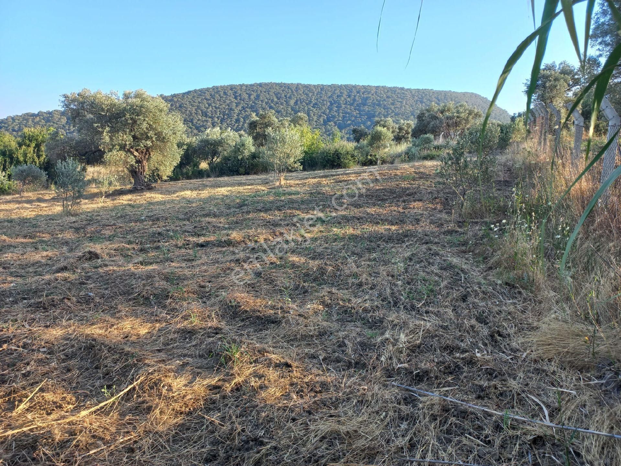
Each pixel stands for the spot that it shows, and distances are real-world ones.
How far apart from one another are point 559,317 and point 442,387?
116 centimetres

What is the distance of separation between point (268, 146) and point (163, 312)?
11063 millimetres

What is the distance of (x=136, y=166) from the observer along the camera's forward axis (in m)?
14.3

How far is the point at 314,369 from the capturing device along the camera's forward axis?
2.27 m

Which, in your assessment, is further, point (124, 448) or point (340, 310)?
point (340, 310)

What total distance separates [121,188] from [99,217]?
295 inches

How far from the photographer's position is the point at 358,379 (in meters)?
2.15

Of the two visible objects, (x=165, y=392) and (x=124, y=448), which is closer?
(x=124, y=448)

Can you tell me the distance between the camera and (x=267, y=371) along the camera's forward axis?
2.23m

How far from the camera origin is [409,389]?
2.05 meters

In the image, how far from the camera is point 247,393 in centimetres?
204

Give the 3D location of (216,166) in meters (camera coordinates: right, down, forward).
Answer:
(-6.08, -4.32, 21.89)

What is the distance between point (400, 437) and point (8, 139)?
28.7 m

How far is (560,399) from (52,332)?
3.51 m

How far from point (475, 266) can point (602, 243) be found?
1.10 m

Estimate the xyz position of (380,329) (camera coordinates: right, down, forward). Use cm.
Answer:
(55, 76, 270)

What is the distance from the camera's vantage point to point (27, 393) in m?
2.01

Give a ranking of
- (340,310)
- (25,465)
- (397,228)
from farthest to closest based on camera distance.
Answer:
(397,228) → (340,310) → (25,465)

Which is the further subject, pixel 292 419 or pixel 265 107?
pixel 265 107

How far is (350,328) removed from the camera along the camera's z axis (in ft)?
8.97

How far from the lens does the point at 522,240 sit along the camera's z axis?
3.41 metres

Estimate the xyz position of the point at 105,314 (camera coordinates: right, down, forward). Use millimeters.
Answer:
(-1846, 729, 3050)

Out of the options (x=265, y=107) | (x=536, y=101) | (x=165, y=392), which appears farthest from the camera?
(x=265, y=107)
